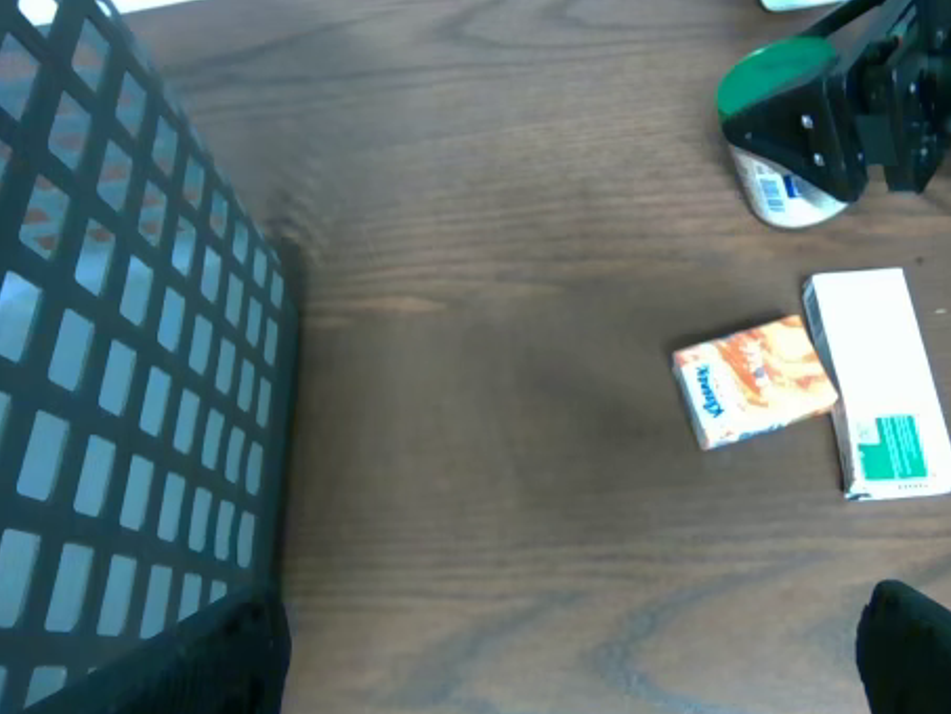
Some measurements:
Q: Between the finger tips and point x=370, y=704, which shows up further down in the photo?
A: point x=370, y=704
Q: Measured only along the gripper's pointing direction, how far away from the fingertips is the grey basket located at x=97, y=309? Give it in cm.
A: 15.2 cm
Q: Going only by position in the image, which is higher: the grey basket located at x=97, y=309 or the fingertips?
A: the grey basket located at x=97, y=309
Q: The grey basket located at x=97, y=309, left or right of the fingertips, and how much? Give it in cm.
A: 16.6 cm left
